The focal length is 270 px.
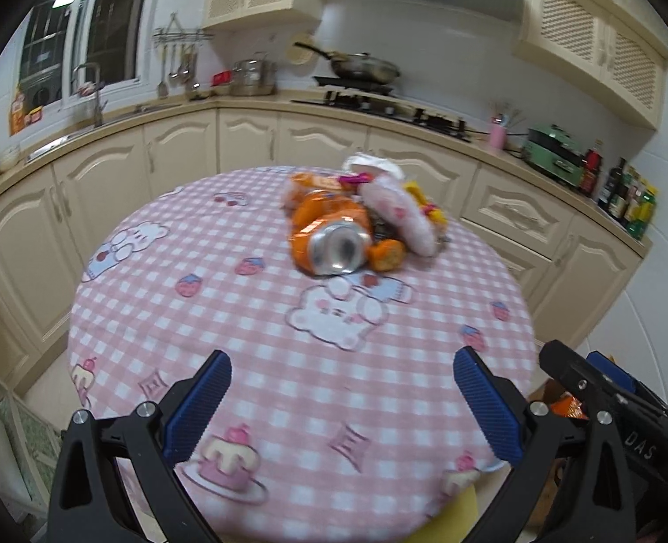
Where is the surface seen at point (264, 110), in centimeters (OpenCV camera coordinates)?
(-30.7, -70.5, 101.4)

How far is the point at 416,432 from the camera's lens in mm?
157

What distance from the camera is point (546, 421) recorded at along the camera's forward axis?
0.175 feet

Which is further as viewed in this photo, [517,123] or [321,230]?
[517,123]

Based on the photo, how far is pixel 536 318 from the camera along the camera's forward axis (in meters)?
0.92

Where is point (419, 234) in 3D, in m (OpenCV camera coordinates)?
(0.096, -0.041, 0.291)

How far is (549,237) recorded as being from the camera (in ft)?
2.44

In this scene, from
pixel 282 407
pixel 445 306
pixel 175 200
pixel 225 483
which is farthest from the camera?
pixel 175 200

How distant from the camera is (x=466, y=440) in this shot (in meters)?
0.15

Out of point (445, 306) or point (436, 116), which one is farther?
point (436, 116)

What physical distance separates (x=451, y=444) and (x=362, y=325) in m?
0.12

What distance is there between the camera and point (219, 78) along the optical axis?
1.36 meters

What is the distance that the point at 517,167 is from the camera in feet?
2.28

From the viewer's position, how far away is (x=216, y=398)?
93 millimetres

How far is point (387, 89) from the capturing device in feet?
3.58

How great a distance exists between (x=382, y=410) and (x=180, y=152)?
1324 mm

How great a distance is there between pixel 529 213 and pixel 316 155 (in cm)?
84.4

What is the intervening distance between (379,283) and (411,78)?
1368 mm

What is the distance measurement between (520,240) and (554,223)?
5.91 inches

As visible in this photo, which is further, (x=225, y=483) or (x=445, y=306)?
(x=445, y=306)

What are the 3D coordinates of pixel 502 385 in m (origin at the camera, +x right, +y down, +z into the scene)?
(0.059, 0.040, 0.076)

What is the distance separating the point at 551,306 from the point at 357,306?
1.08 m

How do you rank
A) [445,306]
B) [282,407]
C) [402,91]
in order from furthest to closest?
[402,91] > [445,306] > [282,407]
